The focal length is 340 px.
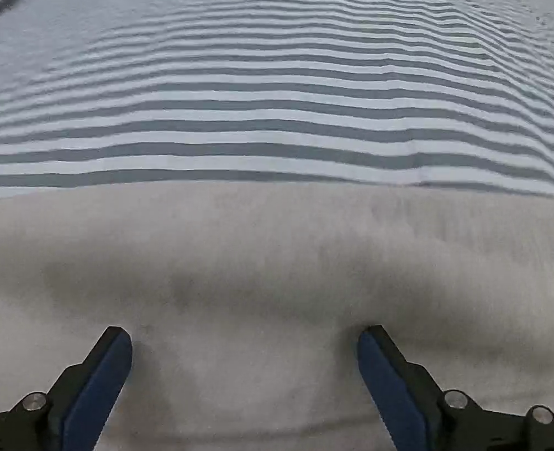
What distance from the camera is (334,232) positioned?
0.12m

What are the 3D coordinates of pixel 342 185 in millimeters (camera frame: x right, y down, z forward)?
(26, -16, 133)

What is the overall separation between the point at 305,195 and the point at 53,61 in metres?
0.26

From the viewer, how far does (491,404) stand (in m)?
0.09

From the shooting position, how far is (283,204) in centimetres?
12.7

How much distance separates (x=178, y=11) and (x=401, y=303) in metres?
0.28

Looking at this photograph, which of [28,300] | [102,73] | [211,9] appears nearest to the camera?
[28,300]

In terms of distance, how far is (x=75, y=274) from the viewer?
0.368 ft

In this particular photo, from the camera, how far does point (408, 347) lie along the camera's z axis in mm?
104

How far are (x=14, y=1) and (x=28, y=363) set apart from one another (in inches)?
28.70

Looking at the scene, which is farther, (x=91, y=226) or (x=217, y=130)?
(x=217, y=130)

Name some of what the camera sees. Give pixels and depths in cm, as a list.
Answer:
- grey-and-white striped sheet [275, 97]: 17.5 cm

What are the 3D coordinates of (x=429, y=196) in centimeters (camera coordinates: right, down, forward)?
(6.4, -1.3, 13.3)

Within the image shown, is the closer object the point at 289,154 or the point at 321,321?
the point at 321,321

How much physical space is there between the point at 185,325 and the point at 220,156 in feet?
0.27

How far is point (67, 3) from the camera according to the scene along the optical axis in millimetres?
313

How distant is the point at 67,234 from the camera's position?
0.12m

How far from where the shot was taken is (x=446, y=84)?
18.6cm
